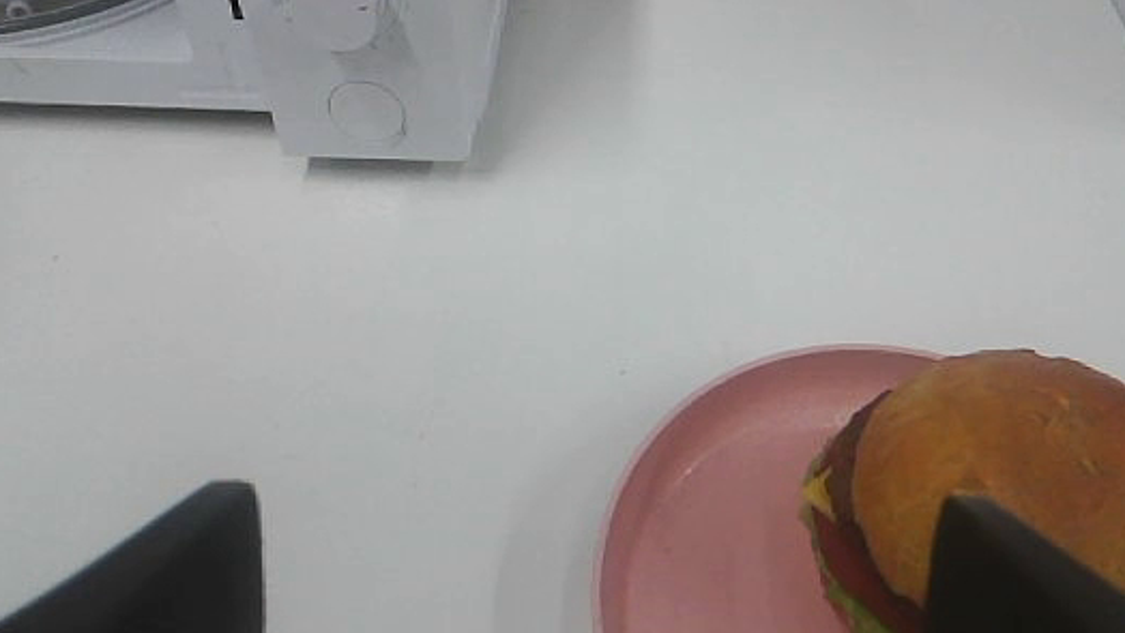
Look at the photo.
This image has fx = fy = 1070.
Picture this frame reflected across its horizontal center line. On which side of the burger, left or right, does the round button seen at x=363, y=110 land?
left
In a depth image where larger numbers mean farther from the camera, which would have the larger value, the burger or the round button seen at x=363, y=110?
the round button
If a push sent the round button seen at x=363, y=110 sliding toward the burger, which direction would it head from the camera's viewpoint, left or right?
right
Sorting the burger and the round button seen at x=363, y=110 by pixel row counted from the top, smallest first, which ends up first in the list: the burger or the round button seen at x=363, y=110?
the round button
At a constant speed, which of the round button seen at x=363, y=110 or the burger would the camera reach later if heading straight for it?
the round button
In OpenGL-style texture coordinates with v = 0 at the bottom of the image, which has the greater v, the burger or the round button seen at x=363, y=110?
the round button
